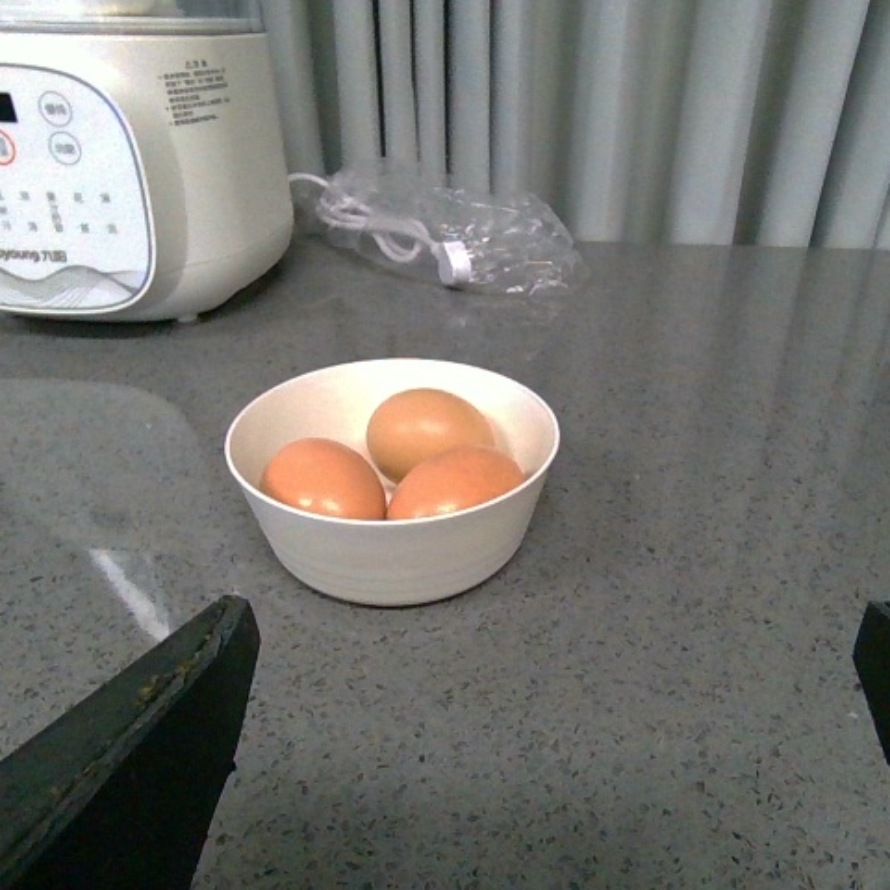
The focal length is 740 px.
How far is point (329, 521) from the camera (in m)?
0.22
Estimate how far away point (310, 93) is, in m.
0.62
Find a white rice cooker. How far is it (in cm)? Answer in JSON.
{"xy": [88, 149], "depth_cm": 38.1}
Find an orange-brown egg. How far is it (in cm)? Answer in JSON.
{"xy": [323, 477], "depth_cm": 24.8}
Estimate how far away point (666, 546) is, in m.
0.28
